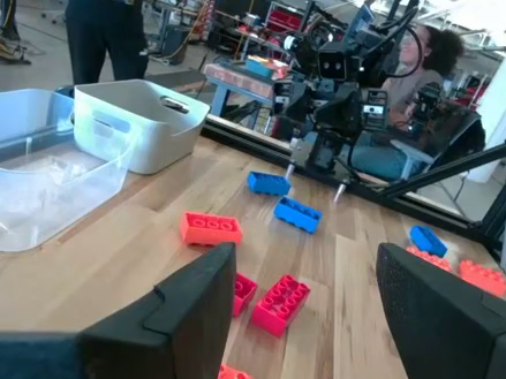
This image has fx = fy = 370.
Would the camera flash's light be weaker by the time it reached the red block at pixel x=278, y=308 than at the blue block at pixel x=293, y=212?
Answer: no
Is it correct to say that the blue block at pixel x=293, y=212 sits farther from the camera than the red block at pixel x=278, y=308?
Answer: yes
